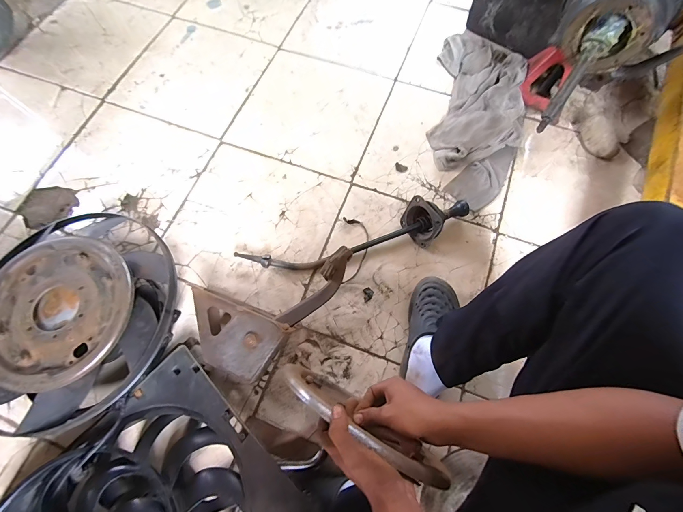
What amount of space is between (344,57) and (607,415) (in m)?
1.042

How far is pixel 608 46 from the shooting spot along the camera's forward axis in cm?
60.8

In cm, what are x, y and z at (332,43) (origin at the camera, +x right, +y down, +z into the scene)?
(-2.7, -66.2, 96.8)

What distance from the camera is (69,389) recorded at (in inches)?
22.61

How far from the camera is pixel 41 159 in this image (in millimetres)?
826

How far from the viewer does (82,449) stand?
1.877 feet

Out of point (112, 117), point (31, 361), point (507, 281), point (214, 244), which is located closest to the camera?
point (507, 281)

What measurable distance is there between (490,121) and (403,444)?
81.8 centimetres

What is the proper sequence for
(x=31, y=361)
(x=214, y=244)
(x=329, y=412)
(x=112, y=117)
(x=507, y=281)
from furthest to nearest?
(x=112, y=117) > (x=214, y=244) > (x=31, y=361) > (x=507, y=281) > (x=329, y=412)

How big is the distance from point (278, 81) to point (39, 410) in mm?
955

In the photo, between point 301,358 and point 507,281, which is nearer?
point 507,281

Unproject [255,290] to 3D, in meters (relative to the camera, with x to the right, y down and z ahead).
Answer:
(-0.208, 0.084, 0.750)

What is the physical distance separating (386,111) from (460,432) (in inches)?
33.07

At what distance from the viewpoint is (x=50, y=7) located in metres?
0.973

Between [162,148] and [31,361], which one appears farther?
[162,148]

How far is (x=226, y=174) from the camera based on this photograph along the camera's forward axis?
843mm

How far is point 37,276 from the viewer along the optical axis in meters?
0.630

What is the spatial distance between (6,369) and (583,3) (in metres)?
1.260

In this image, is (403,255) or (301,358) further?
(403,255)

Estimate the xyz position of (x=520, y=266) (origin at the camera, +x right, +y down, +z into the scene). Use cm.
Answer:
(28.3, 1.7, 49.1)

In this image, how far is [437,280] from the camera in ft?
2.346

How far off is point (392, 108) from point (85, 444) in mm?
1068

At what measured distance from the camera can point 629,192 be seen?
81.0 cm
